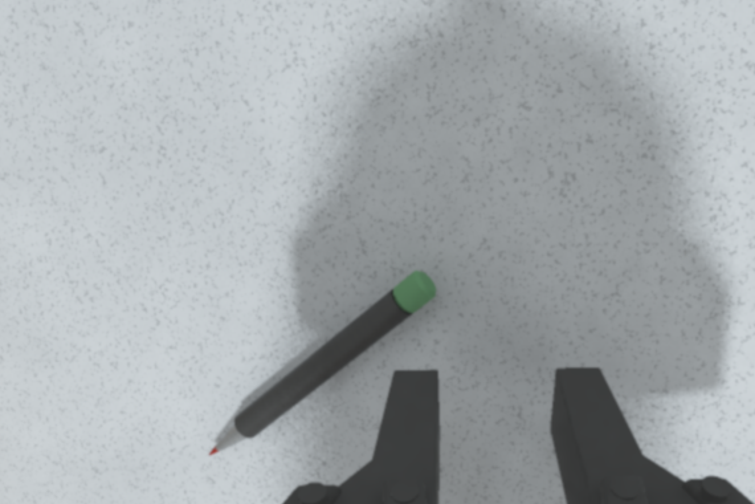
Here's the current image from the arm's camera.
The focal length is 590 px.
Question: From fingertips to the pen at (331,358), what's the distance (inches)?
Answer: 1.8 inches

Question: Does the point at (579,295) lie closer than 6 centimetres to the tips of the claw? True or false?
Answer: true

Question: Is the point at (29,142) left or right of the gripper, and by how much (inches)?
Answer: left 5.0 inches

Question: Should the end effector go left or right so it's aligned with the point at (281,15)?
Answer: left

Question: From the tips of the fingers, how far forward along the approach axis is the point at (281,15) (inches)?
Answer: 2.0 inches

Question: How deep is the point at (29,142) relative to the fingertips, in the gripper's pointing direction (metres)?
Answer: 0.062 metres

